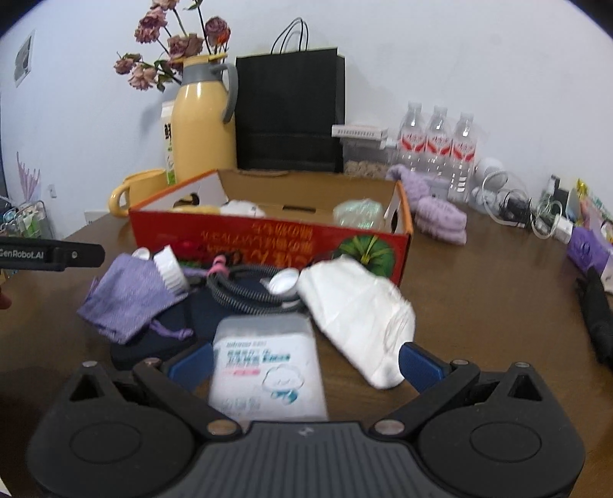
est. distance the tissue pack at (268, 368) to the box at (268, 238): 15.3 cm.
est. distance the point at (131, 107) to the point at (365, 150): 85.6 cm.
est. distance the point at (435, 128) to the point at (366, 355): 59.4 cm.
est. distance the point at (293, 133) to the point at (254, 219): 40.9 cm.
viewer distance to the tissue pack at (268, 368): 15.0 cm.
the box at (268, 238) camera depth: 27.4 cm.
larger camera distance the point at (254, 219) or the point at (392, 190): The point at (392, 190).
